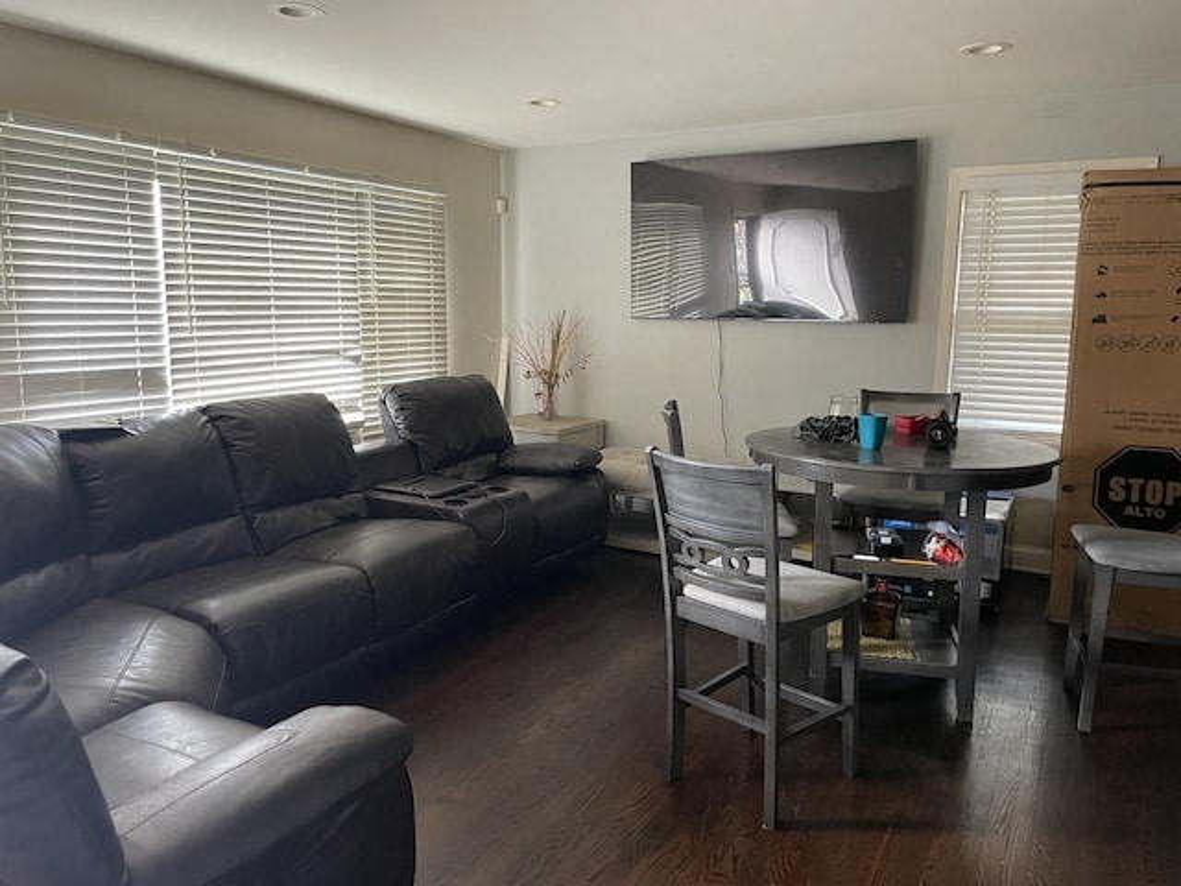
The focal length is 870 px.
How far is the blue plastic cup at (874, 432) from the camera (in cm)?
290.0
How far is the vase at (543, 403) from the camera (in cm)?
549.6
